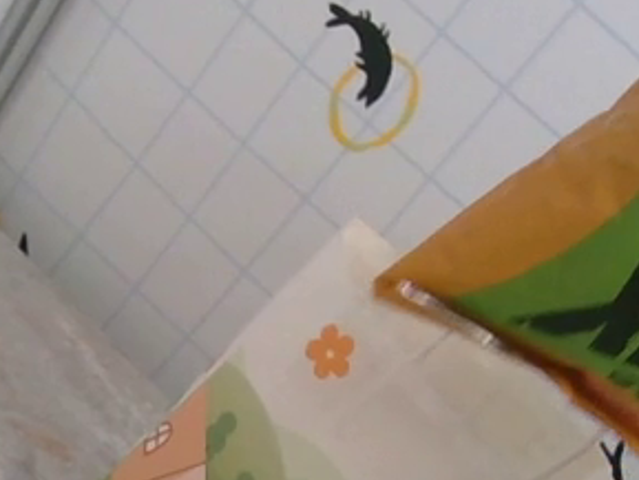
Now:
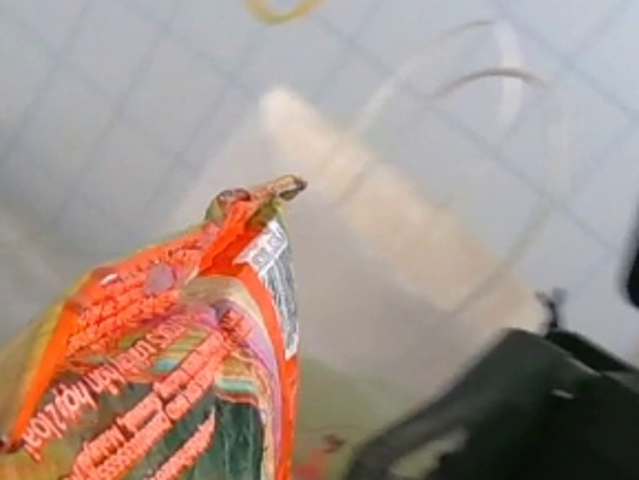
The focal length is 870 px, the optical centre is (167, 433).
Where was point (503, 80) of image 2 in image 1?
hidden
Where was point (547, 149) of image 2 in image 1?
hidden
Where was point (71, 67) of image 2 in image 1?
[147, 171]
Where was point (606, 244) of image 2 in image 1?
out of view
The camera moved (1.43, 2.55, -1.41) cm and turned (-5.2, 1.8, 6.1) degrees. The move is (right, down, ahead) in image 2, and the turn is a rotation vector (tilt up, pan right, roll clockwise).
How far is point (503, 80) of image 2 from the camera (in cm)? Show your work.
In image 1: hidden, so can't triangulate
Estimated depth ≈ 68.3 cm
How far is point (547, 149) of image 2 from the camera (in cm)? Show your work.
In image 1: hidden, so can't triangulate
Estimated depth ≈ 69.2 cm
